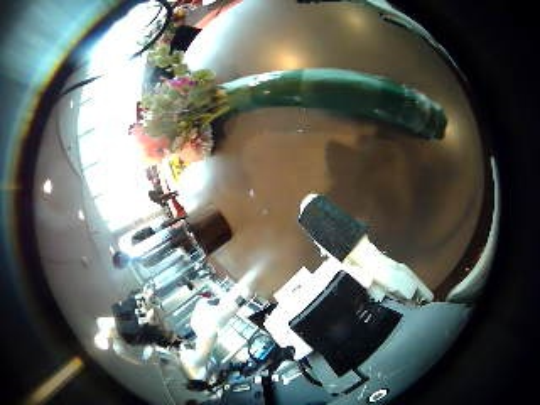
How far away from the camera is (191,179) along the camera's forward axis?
38.8 centimetres

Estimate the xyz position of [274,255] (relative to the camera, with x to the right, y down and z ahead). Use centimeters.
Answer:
(1.8, 12.5, 26.8)

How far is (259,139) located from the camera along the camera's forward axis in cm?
17.7

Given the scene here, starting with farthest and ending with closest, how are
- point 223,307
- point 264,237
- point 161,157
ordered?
point 223,307, point 264,237, point 161,157

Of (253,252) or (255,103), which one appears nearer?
(255,103)

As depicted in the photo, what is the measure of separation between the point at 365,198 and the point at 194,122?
241 millimetres

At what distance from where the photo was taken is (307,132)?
0.134 metres

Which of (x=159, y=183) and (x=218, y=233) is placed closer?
(x=218, y=233)

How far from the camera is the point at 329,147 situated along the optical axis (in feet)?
0.414

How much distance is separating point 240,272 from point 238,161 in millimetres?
426

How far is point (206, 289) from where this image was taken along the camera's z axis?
383.2cm

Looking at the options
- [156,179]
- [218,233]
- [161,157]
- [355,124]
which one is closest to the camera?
[355,124]

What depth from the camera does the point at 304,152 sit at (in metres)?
0.146

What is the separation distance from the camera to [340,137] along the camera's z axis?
11.5 centimetres

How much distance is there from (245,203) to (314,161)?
0.159 meters

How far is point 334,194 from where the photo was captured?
0.143 m

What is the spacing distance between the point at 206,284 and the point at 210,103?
5646 millimetres

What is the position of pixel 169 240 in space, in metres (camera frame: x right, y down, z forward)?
(-0.219, 0.094, 0.238)

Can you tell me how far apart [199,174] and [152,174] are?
14.742ft

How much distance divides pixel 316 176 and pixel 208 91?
0.553ft

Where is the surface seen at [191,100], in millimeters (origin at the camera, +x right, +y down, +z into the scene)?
(-91, -120, 115)

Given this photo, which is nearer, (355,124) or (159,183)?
(355,124)

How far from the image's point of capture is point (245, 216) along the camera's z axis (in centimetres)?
27.3
